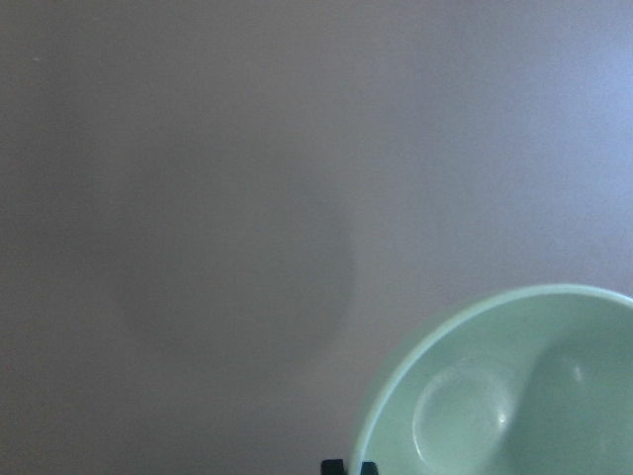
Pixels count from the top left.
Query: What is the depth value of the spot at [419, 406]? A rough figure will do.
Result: 20cm
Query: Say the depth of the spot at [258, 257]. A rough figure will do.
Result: 27cm
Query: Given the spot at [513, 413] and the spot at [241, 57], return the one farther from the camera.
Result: the spot at [241, 57]
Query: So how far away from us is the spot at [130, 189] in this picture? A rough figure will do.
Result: 25cm
